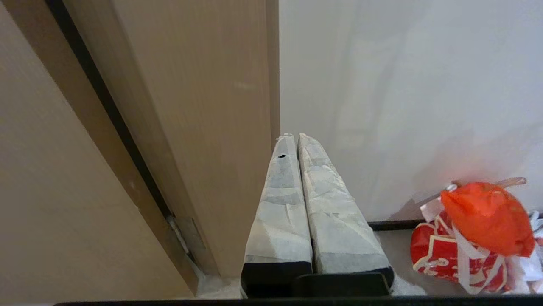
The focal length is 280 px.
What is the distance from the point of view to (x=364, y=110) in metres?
0.624

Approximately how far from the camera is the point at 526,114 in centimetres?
65.0

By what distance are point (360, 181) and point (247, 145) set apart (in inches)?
17.84

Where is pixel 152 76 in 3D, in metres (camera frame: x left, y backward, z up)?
(0.166, -0.381, 0.112)

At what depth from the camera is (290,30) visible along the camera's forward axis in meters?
0.494

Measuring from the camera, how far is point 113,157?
0.434m

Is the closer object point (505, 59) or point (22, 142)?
point (22, 142)

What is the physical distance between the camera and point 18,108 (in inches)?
13.55

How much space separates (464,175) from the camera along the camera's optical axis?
0.799 metres

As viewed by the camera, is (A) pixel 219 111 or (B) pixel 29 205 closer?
(A) pixel 219 111

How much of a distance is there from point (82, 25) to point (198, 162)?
0.846ft

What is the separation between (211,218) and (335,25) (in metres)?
0.471

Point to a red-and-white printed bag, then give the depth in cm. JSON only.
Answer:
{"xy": [441, 255], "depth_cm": 73.4}

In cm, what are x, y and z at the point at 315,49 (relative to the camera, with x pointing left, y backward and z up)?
(-8.2, -52.0, 20.3)

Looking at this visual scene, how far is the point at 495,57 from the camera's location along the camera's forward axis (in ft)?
1.792

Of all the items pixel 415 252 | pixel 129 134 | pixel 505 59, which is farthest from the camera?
pixel 415 252

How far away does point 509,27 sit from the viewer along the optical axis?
19.97 inches

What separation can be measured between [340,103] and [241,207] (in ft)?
1.029
